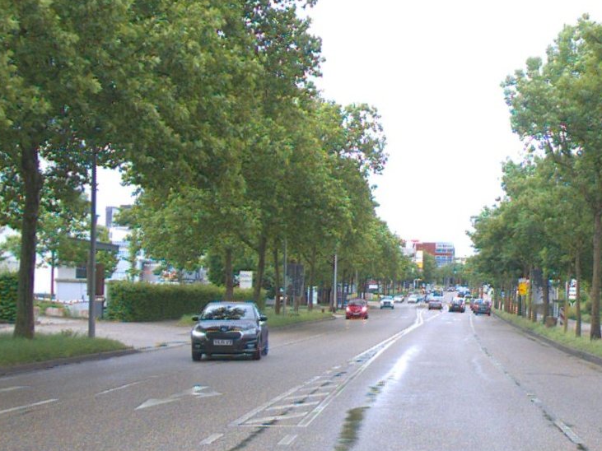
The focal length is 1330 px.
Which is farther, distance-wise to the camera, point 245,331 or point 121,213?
point 121,213

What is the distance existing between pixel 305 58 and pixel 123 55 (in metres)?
9.10

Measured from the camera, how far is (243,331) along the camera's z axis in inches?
1350

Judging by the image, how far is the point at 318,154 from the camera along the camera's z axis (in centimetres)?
6260

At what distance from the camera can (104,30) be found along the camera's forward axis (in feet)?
81.2

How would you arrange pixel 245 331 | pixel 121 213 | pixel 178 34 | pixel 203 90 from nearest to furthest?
pixel 178 34 < pixel 203 90 < pixel 245 331 < pixel 121 213

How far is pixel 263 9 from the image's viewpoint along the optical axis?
3451cm

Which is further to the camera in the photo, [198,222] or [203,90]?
[198,222]

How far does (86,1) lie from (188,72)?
3.25m

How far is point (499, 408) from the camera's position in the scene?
19.0 metres

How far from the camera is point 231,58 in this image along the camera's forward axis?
1143 inches

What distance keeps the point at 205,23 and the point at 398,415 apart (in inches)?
452

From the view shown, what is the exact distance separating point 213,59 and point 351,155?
4447 centimetres

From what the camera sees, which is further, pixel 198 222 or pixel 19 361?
pixel 198 222

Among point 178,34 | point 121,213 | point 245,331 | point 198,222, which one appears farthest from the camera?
point 121,213

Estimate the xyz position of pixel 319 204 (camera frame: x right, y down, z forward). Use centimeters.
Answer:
(92, -96, 6479)

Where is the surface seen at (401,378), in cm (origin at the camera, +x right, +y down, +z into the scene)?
(194, 284, 2577)

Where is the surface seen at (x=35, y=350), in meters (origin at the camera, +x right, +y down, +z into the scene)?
(-5.96, 2.72, 31.08)

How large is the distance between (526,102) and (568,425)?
26145 millimetres

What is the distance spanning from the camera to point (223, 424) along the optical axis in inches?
645

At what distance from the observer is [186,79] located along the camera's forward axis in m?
27.7

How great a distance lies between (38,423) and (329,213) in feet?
158

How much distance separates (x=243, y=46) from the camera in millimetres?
32195
